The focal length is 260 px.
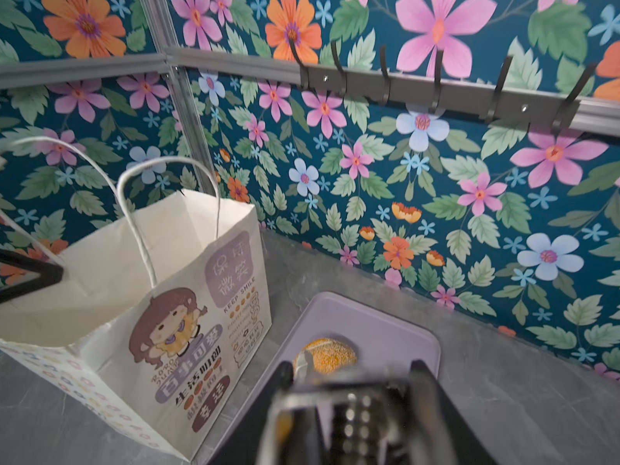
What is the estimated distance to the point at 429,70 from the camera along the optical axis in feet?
1.171

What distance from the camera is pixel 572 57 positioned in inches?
10.11

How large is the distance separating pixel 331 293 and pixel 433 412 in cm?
50.8

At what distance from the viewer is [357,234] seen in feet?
1.987

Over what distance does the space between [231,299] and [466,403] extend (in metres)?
0.394

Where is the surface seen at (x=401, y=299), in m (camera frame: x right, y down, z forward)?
(0.204, 0.138, 0.555)

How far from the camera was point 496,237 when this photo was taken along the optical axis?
16.44 inches

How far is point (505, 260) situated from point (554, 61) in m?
0.296

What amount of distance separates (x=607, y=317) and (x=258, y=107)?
0.754 metres

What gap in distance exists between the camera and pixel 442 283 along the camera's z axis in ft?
1.737

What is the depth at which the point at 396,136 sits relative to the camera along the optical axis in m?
0.440

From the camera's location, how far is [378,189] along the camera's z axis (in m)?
0.515

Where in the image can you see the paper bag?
[186, 257]

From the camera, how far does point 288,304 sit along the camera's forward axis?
573 mm

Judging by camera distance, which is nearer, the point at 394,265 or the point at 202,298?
the point at 202,298

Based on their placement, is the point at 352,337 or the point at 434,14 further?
the point at 352,337

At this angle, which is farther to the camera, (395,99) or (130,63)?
(130,63)

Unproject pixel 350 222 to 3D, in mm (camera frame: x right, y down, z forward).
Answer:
(99, -23, 601)
